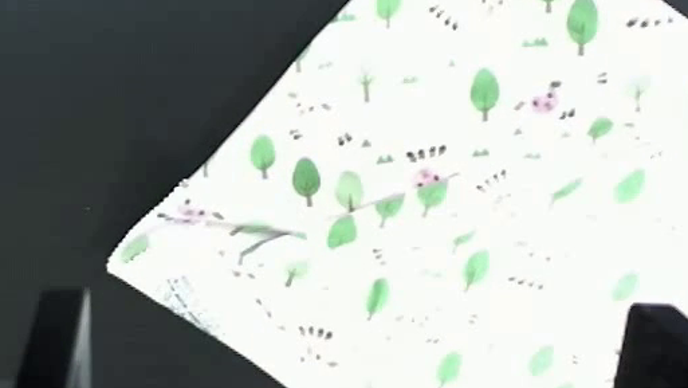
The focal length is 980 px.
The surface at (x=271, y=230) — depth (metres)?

around 0.445 m

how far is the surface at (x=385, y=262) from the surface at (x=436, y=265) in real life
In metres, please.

around 0.023 m

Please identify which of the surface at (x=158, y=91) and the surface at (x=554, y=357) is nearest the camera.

the surface at (x=158, y=91)

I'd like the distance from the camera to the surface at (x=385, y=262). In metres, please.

around 0.460 m

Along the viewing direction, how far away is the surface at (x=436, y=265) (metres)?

around 0.465 m

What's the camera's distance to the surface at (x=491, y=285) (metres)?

around 0.473 m

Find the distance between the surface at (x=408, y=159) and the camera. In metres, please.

around 0.441 m

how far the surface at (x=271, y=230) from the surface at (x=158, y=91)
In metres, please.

around 0.082 m

